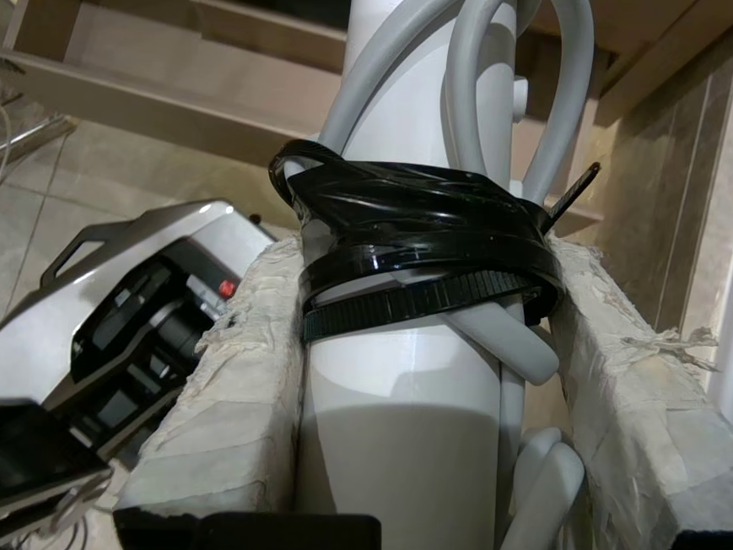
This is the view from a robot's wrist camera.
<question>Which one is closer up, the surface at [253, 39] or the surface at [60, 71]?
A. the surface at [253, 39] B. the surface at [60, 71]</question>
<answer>B</answer>
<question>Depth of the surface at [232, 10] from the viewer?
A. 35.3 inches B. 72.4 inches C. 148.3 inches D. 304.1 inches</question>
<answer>A</answer>
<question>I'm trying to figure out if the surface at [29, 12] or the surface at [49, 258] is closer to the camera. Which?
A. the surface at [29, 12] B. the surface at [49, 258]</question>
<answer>A</answer>
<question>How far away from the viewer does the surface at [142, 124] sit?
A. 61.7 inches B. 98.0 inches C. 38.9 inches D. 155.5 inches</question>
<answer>C</answer>
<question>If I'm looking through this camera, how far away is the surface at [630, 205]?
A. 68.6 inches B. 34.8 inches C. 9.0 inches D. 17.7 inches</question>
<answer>B</answer>
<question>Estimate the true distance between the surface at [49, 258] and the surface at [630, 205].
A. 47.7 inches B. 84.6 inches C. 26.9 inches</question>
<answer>A</answer>
